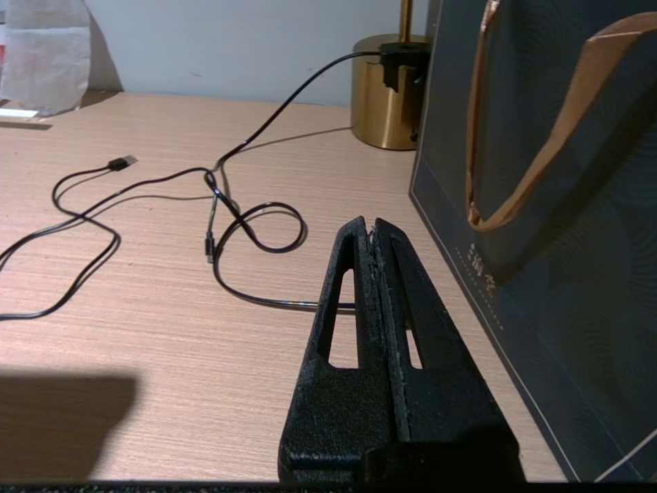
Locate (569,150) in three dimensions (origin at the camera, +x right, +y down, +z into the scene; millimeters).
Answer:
(125, -50, 227)

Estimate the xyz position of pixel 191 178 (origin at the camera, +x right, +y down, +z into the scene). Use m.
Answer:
(-0.153, -0.076, 0.496)

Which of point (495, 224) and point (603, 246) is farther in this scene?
point (495, 224)

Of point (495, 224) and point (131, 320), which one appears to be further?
point (131, 320)

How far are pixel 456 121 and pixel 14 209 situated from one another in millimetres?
439

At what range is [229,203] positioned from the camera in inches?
18.01

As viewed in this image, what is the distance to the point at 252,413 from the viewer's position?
29.8 cm

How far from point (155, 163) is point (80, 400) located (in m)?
0.295

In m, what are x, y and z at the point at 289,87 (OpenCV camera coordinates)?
(-0.055, -0.226, 0.630)

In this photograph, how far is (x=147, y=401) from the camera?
0.303 meters

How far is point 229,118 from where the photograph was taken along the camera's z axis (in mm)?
600

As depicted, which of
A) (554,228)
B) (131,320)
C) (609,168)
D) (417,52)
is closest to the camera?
(609,168)

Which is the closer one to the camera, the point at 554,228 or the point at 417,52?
the point at 554,228

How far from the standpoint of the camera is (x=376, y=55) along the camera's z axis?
0.485 metres

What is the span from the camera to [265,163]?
0.520 m

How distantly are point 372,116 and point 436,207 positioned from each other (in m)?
0.179

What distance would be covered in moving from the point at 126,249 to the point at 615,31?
0.396 meters

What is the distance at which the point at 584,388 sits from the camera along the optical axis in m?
0.248

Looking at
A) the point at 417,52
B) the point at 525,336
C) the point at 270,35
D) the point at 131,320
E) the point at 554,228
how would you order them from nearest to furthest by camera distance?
the point at 554,228 → the point at 525,336 → the point at 131,320 → the point at 417,52 → the point at 270,35

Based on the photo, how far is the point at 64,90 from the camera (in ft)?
1.934

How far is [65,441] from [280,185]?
1.001 ft

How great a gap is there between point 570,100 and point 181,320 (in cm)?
30.2

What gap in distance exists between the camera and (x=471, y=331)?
0.360 meters
